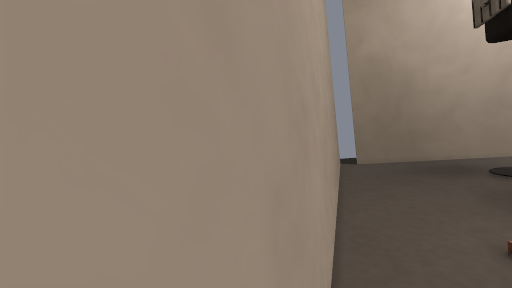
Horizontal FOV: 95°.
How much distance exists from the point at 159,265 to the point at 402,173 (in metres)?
3.160

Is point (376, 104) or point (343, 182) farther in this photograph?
point (376, 104)

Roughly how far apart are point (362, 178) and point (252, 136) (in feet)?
9.021

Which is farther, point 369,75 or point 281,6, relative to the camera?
point 369,75

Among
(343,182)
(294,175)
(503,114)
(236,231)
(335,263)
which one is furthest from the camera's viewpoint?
(503,114)

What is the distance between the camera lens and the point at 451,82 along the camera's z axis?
127.54 inches

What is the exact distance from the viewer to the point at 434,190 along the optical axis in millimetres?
1979

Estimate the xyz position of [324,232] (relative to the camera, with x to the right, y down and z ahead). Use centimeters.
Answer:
(25.0, 32.3, 86.4)

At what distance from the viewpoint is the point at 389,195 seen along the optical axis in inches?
77.60

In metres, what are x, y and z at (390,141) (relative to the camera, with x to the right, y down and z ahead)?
(2.013, -0.037, 3.542)

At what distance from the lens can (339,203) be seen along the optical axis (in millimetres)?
1899

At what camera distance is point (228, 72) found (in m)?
0.225

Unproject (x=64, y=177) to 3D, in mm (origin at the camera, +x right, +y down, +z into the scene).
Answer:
(-71, 12, 87)

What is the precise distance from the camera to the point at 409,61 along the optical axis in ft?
11.126

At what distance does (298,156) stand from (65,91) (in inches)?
18.20

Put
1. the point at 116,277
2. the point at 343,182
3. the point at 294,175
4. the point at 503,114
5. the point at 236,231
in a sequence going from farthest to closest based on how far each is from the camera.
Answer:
the point at 503,114
the point at 343,182
the point at 294,175
the point at 236,231
the point at 116,277

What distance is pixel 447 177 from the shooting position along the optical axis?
2.354 metres

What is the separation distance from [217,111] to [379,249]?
4.125 feet

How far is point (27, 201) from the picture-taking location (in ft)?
0.251

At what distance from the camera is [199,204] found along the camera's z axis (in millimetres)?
164

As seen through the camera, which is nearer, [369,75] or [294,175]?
[294,175]

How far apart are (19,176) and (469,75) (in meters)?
4.361

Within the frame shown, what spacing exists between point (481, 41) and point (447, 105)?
2.898 ft
